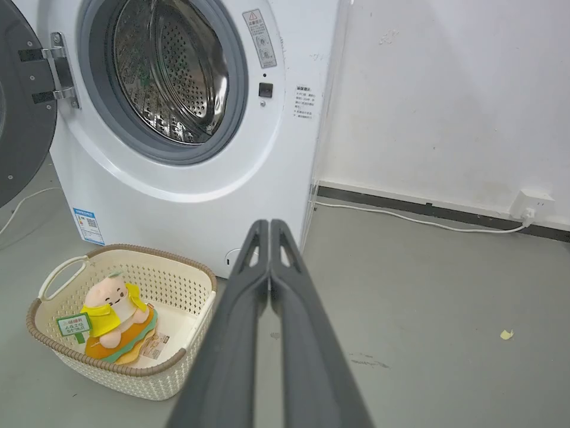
[request] Let me know the depth of the point at column 399, row 161. No need to be exact. Spell it out.
[reply] one hundred two centimetres
[request] Tell me whether the point at column 143, row 208 is closer to the camera than the point at column 31, row 188. Write 1 for yes and 0 for no.
[reply] 1
[request] For this image, determine the depth of the point at column 478, row 331. No need to be exact. Spell it out.
[reply] seventy-one centimetres
[request] Distance of the point at column 410, row 400 from the lens? No need to be exact. Spell it out.
[reply] fifty-six centimetres
[request] Please report the distance between the lens and the point at column 309, row 124. No need to be exact. Spell it out.
[reply] forty-six centimetres
[request] How far off is the point at column 410, row 400 from the point at column 31, row 188? No need to be exact. Spell it out.
[reply] one hundred thirty-eight centimetres
[request] Is the point at column 426, row 60 nearer than 200 centimetres to the camera or not? Write 1 for yes and 0 for no.
[reply] 1
